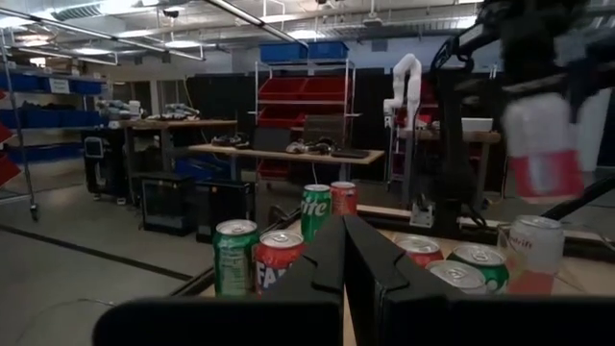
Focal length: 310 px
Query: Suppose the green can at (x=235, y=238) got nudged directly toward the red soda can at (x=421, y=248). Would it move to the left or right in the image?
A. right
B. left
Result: A. right
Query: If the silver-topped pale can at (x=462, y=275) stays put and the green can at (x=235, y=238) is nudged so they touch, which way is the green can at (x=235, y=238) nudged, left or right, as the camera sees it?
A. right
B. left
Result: A. right
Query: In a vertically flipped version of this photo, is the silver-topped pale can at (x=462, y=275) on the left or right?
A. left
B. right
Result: B. right
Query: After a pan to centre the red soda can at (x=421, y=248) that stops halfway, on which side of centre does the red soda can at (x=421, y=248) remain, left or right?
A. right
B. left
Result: A. right
